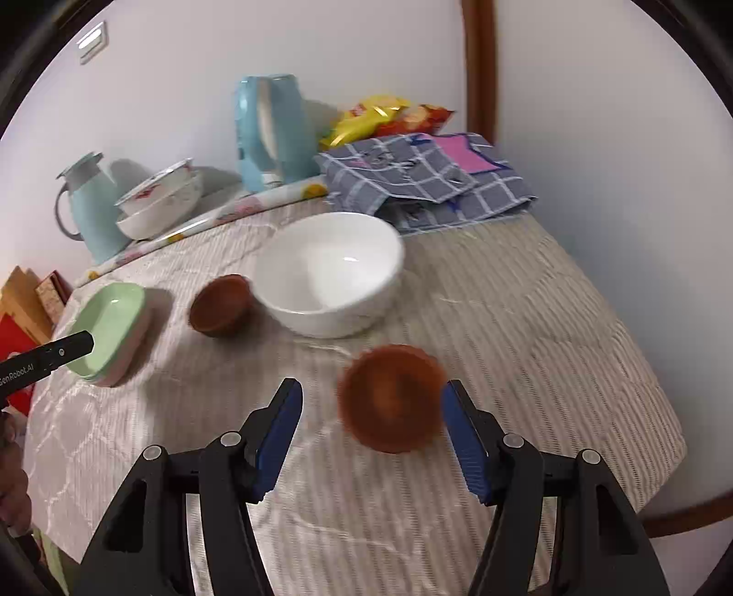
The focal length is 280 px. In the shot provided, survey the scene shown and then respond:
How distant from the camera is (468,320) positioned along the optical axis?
0.767 feet

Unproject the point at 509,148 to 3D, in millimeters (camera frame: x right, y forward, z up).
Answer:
(292, 475, 349)

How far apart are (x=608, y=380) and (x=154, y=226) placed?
636 millimetres

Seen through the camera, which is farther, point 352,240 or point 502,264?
point 502,264

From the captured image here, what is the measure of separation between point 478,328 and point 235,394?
0.691 ft

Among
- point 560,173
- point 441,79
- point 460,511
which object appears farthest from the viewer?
point 441,79

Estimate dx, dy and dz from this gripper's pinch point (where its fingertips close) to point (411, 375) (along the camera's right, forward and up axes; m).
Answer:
(0.025, 0.056, -0.006)

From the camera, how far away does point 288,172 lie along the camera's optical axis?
0.398 m

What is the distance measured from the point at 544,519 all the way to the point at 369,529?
0.118 meters

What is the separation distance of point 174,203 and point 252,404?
1.243 ft

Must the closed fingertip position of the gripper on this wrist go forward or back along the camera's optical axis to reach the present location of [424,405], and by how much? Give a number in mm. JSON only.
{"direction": "forward", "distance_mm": 44}

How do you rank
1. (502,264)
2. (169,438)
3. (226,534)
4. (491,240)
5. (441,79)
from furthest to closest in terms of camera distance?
(441,79) > (491,240) > (502,264) > (169,438) > (226,534)

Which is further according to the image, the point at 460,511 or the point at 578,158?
the point at 578,158

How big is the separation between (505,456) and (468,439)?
1.4cm

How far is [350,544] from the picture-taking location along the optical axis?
13.0cm

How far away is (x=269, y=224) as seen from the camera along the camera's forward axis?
0.370 metres

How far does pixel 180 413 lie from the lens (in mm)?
193

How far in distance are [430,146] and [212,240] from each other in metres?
0.349

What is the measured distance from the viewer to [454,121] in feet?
1.729

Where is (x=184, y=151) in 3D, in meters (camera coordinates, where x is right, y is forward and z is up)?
(-0.399, 0.428, 0.341)

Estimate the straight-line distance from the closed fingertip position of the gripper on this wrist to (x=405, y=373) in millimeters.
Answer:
61

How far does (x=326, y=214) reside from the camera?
0.253 m

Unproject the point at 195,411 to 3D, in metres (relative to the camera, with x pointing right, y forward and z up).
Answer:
(-0.150, 0.194, -0.084)

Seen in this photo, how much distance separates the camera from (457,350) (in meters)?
0.215

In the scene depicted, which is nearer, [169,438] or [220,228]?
[169,438]

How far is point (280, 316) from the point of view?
7.46 inches

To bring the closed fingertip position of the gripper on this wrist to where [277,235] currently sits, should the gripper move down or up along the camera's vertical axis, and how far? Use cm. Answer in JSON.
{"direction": "up", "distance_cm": 10.6}
